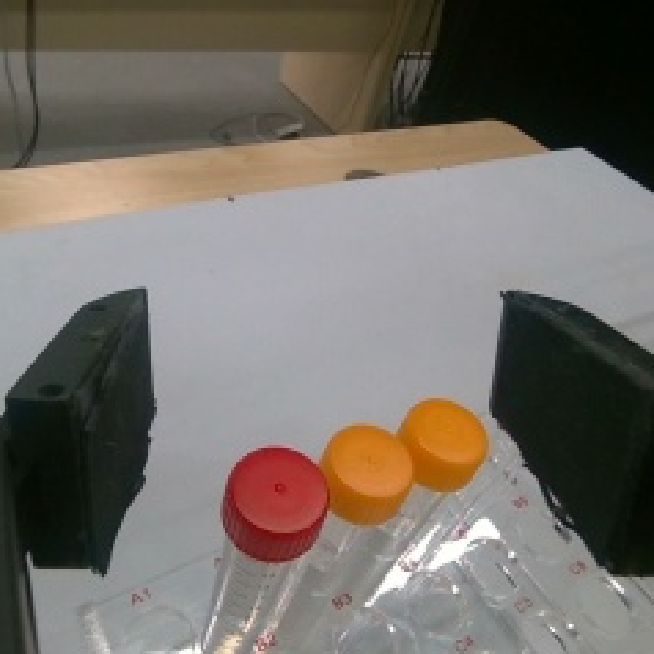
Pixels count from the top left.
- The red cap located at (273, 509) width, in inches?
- 0.8 in
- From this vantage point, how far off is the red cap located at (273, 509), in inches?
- 4.5 in
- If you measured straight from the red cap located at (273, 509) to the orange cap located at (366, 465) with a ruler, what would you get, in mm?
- 29 mm
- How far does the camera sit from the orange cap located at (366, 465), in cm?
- 13.4 cm
